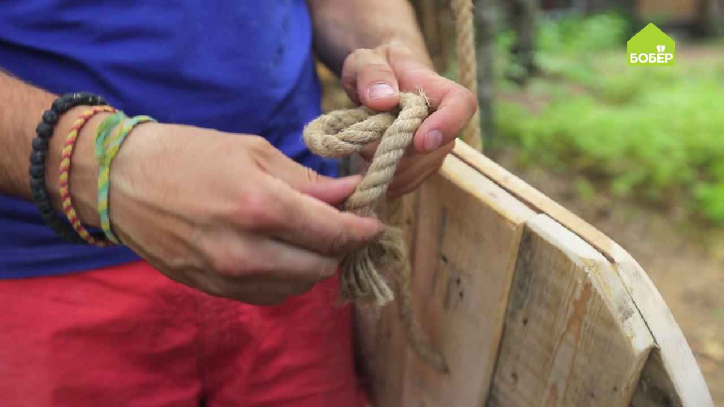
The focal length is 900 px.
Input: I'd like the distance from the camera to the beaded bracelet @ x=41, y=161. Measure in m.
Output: 0.436 meters
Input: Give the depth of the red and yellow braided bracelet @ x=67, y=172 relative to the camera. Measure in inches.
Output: 17.0 inches
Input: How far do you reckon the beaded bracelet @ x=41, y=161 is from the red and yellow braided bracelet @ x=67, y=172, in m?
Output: 0.015 meters
